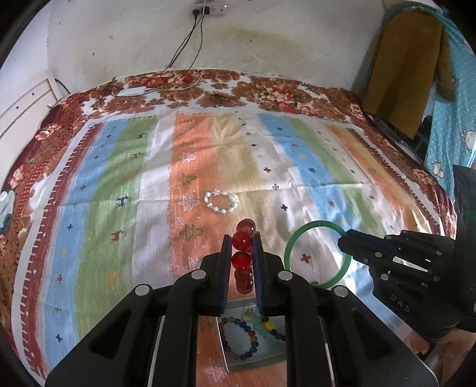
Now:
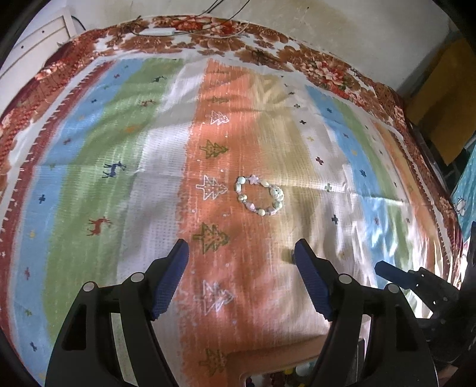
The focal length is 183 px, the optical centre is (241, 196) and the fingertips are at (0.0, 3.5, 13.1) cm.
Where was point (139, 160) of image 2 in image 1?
[139, 193]
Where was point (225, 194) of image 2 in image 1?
[198, 205]
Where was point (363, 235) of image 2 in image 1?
[316, 215]
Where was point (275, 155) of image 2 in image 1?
[231, 174]
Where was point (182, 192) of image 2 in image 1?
[170, 208]
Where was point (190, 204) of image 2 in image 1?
[176, 214]
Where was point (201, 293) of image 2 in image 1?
[187, 265]
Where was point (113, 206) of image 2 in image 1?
[126, 223]
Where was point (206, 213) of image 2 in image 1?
[186, 218]
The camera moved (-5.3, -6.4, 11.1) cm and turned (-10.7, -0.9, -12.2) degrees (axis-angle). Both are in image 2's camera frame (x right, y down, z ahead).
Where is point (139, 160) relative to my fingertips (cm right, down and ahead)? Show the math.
Match in image 1: (139, 193)
Lens distortion: large, but it mostly cancels out here
Without the rotation = (139, 193) rotated by (10.7, 0.9, 12.2) degrees = (146, 137)
Parallax in y = 137 − 160 = -23 px
Pixels from centre = 137 − 196 = -59 px
Depth = (focal length × move down − pixels from centre × move ahead) / parallax = (183 × (-6.4) − (-59) × 11.1) / (-23) = (-1171.2 − (-654.9)) / (-23) = -516.3 / (-23) = 22.4 cm
Right of the camera ≈ -14.2 cm
Down from the camera ≈ -5.1 cm
From the fingertips = (right, down, depth) − fingertips = (-14.2, -5.1, 22.4) − (0.0, 3.5, 13.1) = (-14.2, -8.6, 9.3) cm
Between the fingers? no
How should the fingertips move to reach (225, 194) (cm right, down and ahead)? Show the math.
Match in image 1: (198, 205)
Lens distortion: small
Without the rotation = (198, 205) rotated by (10.7, 0.9, 12.2) degrees = (203, 162)
Parallax in y = 162 − 194 = -32 px
Pixels from centre = 162 − 196 = -34 px
Depth = (focal length × move down − pixels from centre × move ahead) / parallax = (183 × (-6.4) − (-34) × 11.1) / (-32) = (-1171.2 − (-377.4)) / (-32) = -793.8 / (-32) = 24.8 cm
Right of the camera = (x − centre x) × depth / focal length = (225 − 241) × 24.8 / 183 = -2.2 cm
Down from the camera = (y − centre y) × depth / focal length = (194 − 196) × 24.8 / 183 = -0.3 cm
From the fingertips = (right, down, depth) − fingertips = (-2.2, -0.3, 24.8) − (0.0, 3.5, 13.1) = (-2.2, -3.8, 11.7) cm
Between the fingers? no
